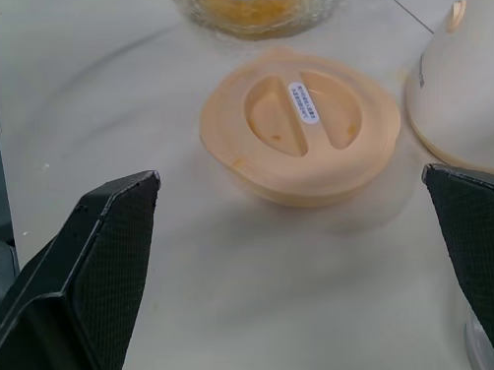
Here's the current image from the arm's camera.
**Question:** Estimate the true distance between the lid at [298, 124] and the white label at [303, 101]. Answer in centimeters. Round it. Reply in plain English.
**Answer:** The direct distance between the lid at [298, 124] and the white label at [303, 101] works out to 2 centimeters.

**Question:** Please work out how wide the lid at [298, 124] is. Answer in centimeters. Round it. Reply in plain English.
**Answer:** The estimated width of the lid at [298, 124] is 12 centimeters.

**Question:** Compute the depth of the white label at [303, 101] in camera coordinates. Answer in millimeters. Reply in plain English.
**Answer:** From the viewpoint of this photo, the white label at [303, 101] is 269 millimeters away.

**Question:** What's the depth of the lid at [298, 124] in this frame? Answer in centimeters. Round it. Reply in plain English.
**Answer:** The z-distance from the camera to the lid at [298, 124] is 26 centimeters.

